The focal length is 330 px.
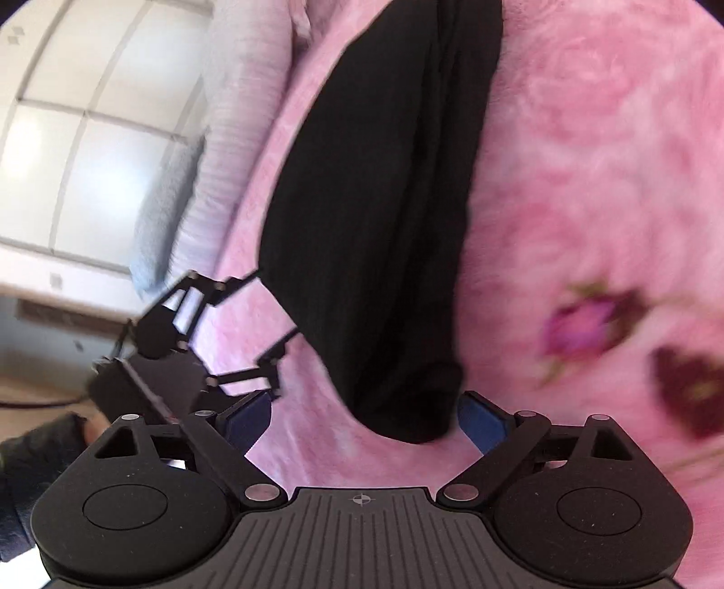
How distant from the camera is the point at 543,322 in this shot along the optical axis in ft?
0.454

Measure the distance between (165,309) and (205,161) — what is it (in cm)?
43.4

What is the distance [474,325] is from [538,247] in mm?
54

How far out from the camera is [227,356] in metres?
0.507

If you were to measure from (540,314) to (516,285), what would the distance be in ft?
0.069

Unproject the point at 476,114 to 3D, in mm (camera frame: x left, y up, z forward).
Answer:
(-82, 130, 182)

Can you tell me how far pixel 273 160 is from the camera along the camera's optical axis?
19.96 inches

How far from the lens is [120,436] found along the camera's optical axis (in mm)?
71

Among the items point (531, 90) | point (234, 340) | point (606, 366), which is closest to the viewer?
point (606, 366)

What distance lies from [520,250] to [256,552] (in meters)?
0.166

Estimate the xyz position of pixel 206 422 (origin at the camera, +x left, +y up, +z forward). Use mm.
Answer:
(40, -31, 84)

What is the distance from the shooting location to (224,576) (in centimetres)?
3.5

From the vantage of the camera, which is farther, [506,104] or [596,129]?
[506,104]

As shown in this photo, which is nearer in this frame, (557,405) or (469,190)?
(557,405)

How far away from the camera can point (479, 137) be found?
0.603ft

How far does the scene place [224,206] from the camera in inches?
25.18

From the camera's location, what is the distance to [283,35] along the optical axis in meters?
0.500

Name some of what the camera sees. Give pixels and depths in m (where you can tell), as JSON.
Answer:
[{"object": "pale striped pillow", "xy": [226, 136], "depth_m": 0.569}, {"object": "pink blanket", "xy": [588, 181], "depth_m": 0.121}, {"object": "garment", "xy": [376, 227]}]
